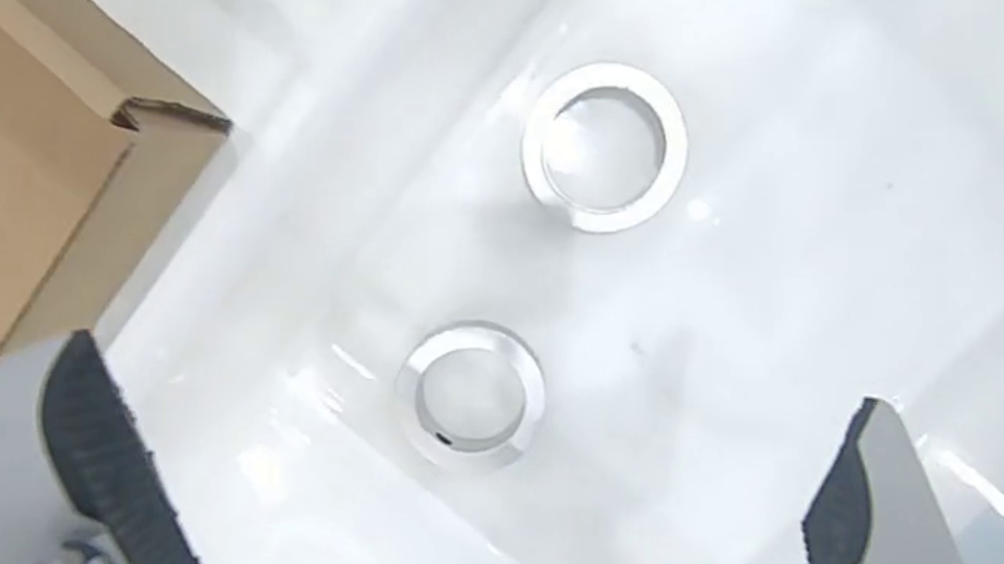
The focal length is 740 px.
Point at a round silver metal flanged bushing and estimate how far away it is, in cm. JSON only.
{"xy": [607, 81], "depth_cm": 22.9}
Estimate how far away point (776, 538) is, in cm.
26.0
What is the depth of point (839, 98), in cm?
22.8
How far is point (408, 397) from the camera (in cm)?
24.6
